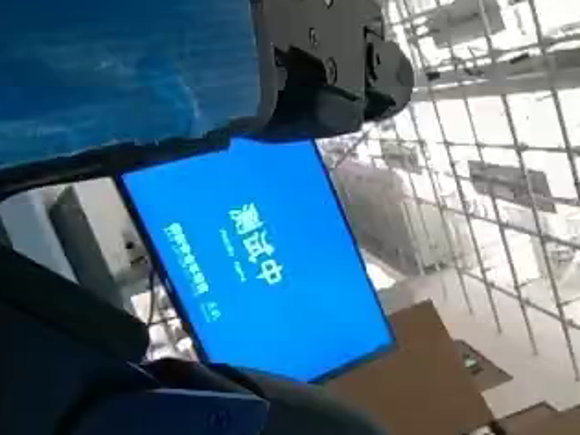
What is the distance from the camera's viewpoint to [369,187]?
5916 millimetres

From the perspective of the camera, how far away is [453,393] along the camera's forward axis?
327.2cm

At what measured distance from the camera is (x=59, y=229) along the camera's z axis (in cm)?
118.2

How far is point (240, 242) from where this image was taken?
49.22 inches

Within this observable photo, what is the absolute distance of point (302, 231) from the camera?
1.27m

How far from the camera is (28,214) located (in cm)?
97.3

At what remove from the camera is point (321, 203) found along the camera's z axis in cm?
128.1

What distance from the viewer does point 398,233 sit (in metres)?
5.89
